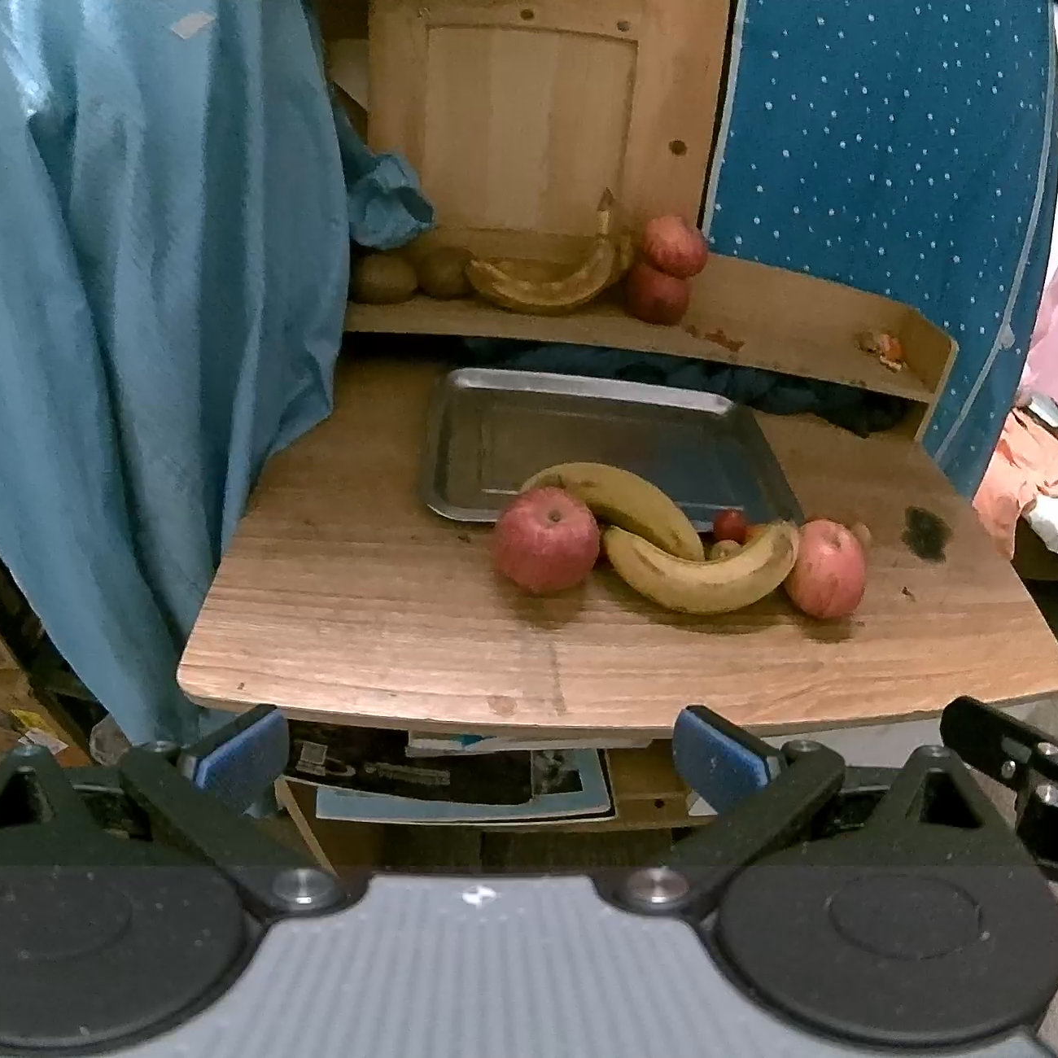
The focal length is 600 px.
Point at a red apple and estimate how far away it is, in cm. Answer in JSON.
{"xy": [546, 534], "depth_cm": 34.4}
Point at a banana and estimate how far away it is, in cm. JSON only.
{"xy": [718, 585], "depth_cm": 35.3}
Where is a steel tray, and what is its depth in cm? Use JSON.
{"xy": [496, 427], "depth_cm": 51.1}
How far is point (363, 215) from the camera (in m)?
0.494
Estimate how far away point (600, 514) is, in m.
0.400
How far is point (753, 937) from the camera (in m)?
0.044
